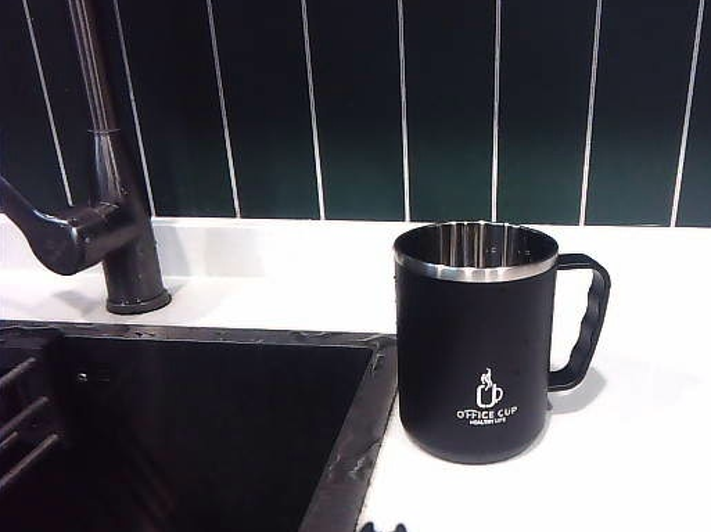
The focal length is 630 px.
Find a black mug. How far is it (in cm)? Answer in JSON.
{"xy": [474, 281], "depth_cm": 28.7}
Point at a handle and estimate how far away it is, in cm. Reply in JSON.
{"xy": [563, 378], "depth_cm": 35.9}
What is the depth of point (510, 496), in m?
0.309
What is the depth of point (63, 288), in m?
0.562
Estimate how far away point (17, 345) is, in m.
0.448
